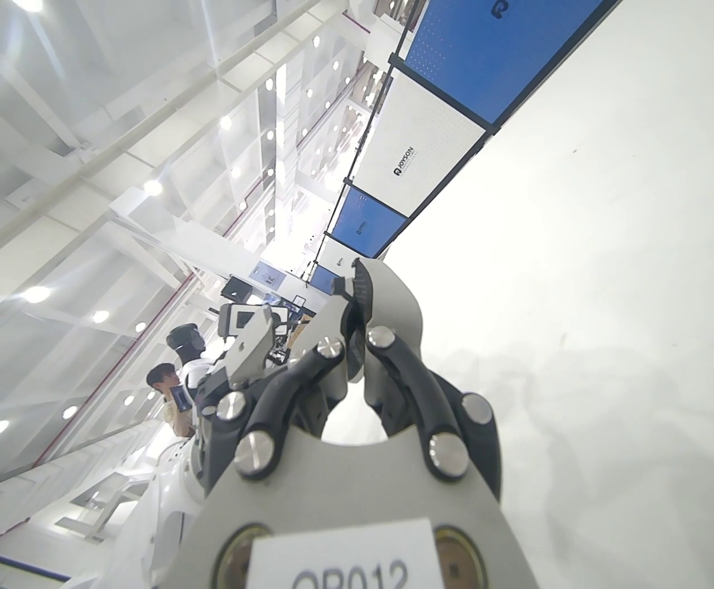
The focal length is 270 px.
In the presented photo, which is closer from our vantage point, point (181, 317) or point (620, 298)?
point (620, 298)

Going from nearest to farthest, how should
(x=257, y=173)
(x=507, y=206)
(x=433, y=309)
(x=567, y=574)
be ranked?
(x=567, y=574)
(x=507, y=206)
(x=433, y=309)
(x=257, y=173)

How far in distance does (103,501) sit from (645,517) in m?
8.49

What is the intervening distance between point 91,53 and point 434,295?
6051mm

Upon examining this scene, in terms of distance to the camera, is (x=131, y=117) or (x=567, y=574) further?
(x=131, y=117)

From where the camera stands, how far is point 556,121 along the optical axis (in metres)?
0.27

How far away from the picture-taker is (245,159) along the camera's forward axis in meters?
6.33

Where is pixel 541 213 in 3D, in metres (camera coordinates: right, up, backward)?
(0.156, 0.058, -0.218)

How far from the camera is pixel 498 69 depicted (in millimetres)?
1739

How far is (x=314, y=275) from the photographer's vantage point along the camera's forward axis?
4992 mm

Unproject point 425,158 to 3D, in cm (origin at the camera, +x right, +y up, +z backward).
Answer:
(62.0, 116.9, -240.6)

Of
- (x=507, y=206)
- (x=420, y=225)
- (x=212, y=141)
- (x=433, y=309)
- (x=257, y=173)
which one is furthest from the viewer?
(x=257, y=173)

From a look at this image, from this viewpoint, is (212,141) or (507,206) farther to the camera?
(212,141)

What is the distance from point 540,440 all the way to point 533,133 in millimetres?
331

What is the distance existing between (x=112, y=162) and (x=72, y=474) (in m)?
6.53

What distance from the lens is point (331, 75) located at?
6.90 metres

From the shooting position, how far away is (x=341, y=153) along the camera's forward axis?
711.9 centimetres

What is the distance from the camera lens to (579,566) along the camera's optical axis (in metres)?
0.09

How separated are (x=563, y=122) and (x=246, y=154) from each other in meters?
7.44

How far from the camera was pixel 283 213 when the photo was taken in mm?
6815

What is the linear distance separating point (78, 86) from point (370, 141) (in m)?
4.66

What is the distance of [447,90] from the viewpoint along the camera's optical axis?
1.94m

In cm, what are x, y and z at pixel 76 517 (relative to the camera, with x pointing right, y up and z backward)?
(-555.8, -460.0, -469.6)
